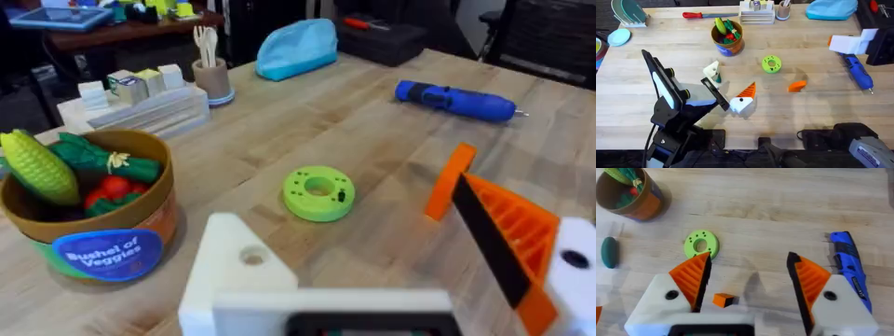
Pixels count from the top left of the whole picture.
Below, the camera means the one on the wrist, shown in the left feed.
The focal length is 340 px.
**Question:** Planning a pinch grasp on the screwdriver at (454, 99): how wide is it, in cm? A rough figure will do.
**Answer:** 4cm

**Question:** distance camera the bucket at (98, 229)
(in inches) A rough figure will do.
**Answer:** 10in

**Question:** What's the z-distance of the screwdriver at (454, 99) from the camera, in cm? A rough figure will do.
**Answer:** 60cm

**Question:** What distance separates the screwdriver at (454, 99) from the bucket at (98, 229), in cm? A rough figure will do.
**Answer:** 58cm

